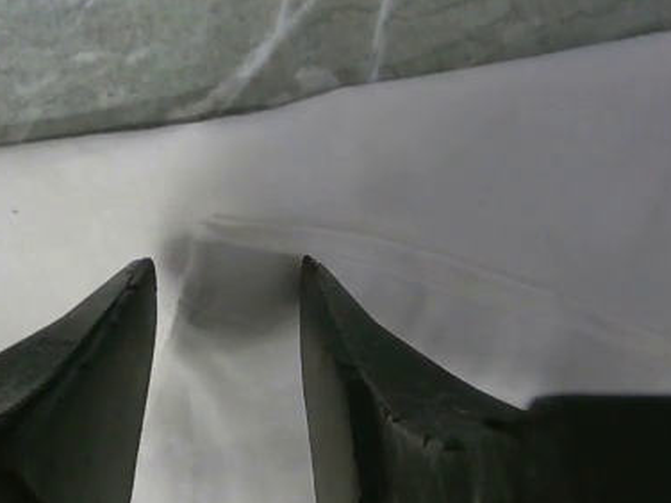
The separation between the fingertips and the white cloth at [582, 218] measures 8 cm.
